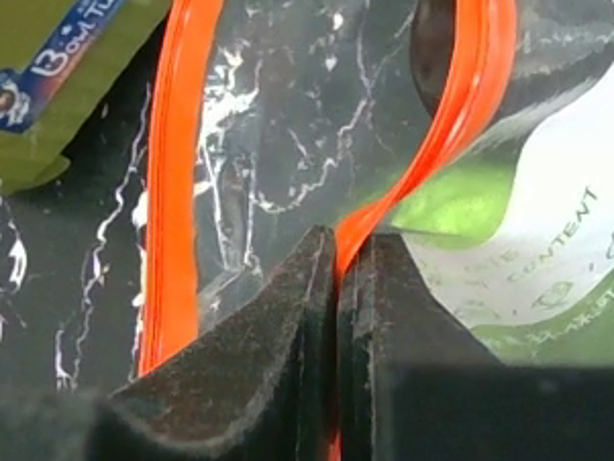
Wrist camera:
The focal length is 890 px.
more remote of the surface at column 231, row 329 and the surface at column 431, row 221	The surface at column 431, row 221
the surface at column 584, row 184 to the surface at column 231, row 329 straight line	3.4 inches
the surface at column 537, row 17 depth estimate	5.9 inches
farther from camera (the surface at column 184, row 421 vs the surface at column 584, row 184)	The surface at column 584, row 184
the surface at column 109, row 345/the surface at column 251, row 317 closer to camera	The surface at column 251, row 317
